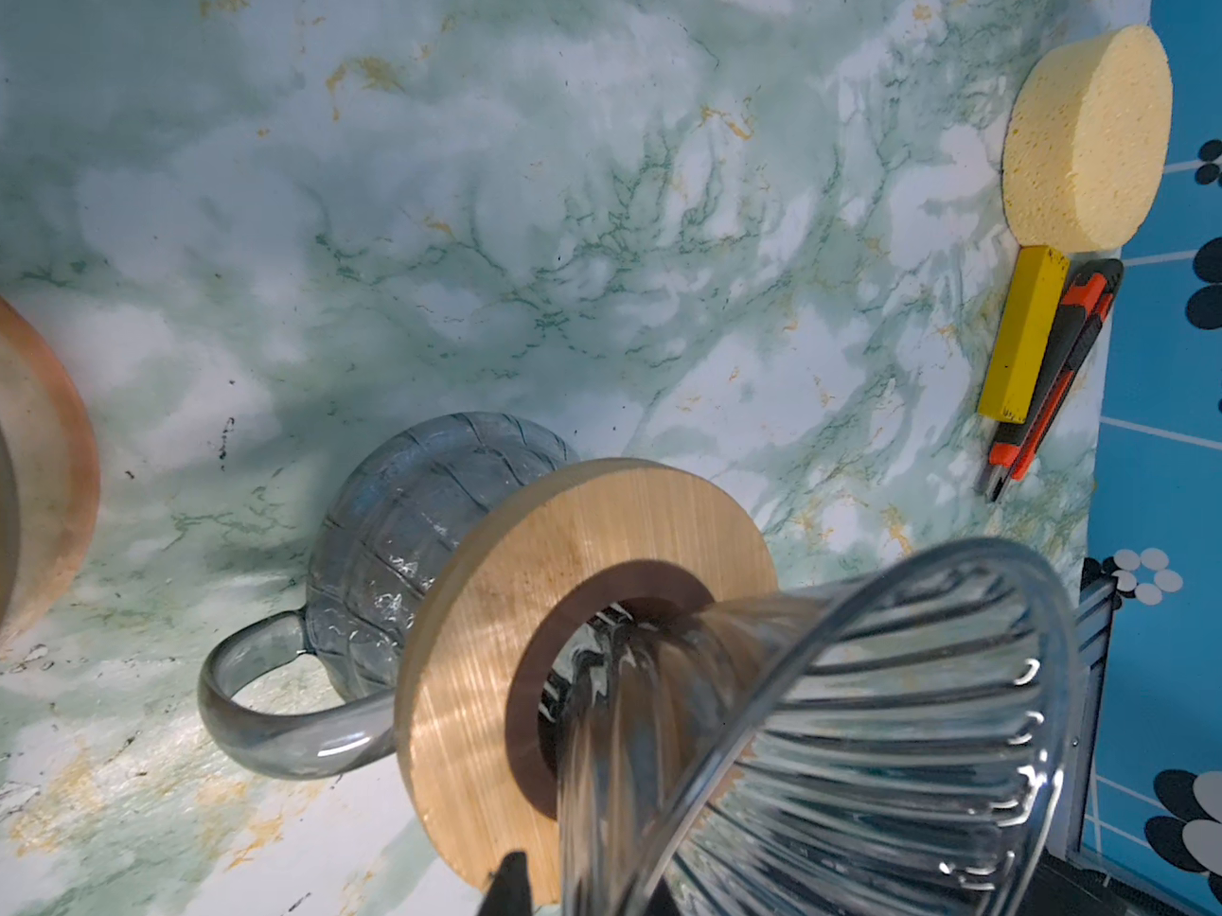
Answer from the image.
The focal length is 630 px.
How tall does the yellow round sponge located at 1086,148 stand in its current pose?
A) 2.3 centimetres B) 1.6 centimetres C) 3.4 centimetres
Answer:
C
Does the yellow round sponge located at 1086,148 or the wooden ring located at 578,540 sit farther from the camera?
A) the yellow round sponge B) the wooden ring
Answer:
A
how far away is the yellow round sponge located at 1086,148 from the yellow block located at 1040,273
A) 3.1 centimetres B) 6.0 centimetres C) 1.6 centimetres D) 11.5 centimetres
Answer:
B
